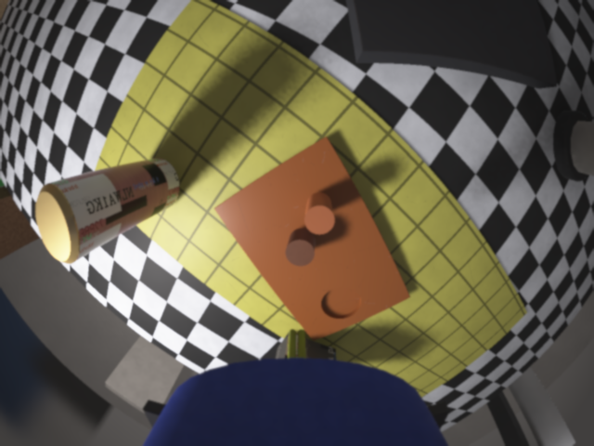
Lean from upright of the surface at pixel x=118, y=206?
0°

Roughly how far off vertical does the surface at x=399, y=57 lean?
1°

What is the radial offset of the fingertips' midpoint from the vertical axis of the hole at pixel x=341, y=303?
7 cm

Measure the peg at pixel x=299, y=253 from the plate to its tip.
3 cm

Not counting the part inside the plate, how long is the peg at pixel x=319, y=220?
4 cm

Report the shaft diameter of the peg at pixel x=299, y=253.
2 cm

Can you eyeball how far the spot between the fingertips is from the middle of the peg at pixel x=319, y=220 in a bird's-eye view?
5 cm

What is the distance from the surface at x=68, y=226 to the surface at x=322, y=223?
16 cm

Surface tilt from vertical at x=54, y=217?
90°

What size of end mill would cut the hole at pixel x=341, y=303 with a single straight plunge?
4 cm

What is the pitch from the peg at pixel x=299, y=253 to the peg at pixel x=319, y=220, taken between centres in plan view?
4 cm

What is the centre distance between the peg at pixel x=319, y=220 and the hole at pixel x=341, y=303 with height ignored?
11 cm

